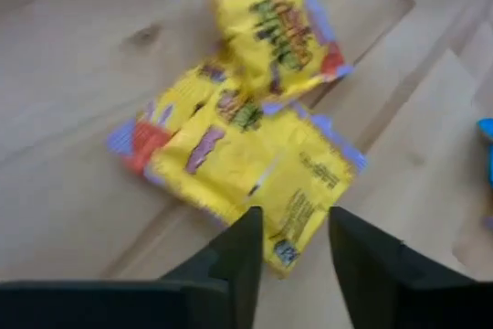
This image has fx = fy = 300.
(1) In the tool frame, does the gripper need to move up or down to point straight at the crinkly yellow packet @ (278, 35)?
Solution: up
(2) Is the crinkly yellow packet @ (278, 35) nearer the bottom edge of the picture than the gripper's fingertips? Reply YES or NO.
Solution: NO
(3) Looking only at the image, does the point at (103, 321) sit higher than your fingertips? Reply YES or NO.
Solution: NO
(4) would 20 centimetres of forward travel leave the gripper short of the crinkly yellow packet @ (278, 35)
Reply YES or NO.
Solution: NO
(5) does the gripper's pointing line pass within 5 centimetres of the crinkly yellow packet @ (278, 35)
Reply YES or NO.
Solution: NO
